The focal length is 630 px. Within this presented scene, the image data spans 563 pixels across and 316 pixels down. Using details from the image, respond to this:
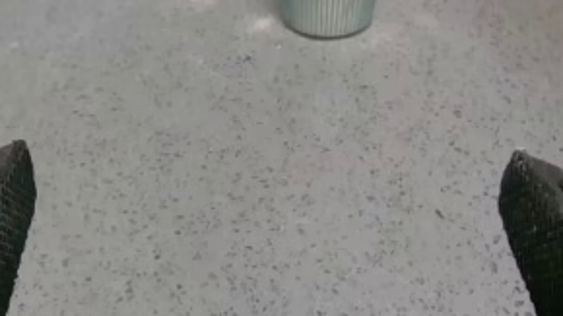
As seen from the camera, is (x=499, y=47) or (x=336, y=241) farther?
(x=499, y=47)

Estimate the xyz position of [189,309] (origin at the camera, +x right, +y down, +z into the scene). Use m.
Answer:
(-0.046, 0.076, 0.307)

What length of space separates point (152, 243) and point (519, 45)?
1.002 ft

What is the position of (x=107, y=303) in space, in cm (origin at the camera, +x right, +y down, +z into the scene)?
(-8.9, 7.4, 30.9)

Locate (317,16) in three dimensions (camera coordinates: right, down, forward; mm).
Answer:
(25, -103, 473)

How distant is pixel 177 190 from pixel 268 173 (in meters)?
0.056

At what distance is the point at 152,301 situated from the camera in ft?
1.017

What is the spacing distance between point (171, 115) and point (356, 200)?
0.465ft

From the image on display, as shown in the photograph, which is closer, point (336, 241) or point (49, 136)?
point (336, 241)

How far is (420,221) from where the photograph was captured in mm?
352

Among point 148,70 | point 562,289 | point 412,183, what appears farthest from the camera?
point 148,70

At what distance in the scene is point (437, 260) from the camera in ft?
1.089

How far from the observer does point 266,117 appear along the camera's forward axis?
0.420 m

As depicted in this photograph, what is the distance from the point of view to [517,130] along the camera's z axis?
0.408 metres

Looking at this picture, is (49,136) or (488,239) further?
(49,136)

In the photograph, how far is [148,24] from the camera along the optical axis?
0.513m

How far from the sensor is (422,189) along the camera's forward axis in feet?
1.214

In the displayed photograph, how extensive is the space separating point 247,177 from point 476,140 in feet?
0.470

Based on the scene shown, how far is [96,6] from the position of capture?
537 millimetres

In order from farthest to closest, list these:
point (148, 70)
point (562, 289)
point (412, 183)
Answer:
point (148, 70), point (412, 183), point (562, 289)

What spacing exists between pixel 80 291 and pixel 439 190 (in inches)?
8.18

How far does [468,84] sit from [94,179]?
0.846 ft

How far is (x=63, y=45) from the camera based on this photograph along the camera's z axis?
0.492m
